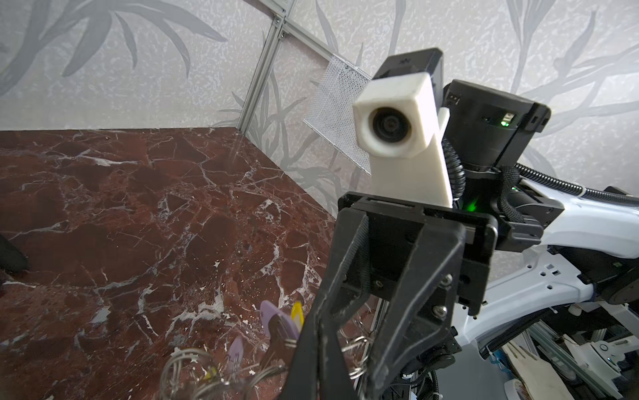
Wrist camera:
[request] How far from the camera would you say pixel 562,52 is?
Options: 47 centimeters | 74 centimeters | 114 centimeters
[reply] 47 centimeters
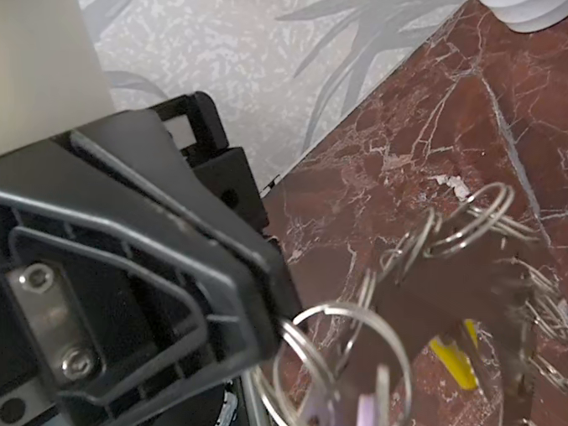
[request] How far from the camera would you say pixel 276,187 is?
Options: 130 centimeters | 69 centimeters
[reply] 69 centimeters
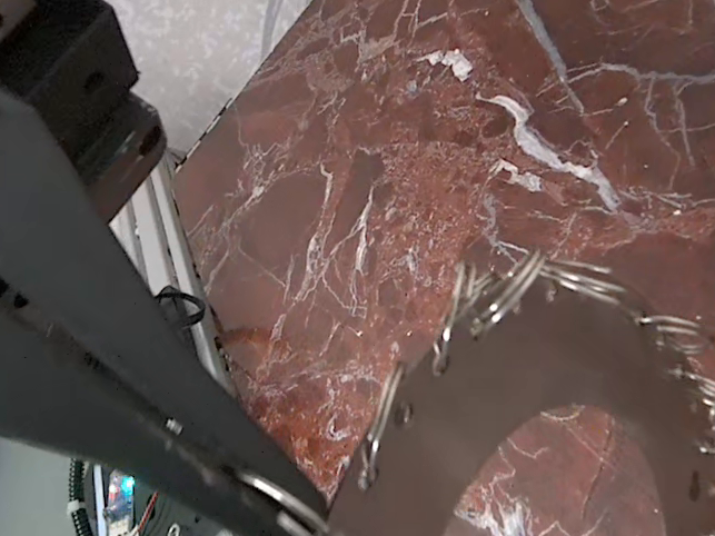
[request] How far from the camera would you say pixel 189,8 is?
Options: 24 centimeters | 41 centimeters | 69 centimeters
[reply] 69 centimeters
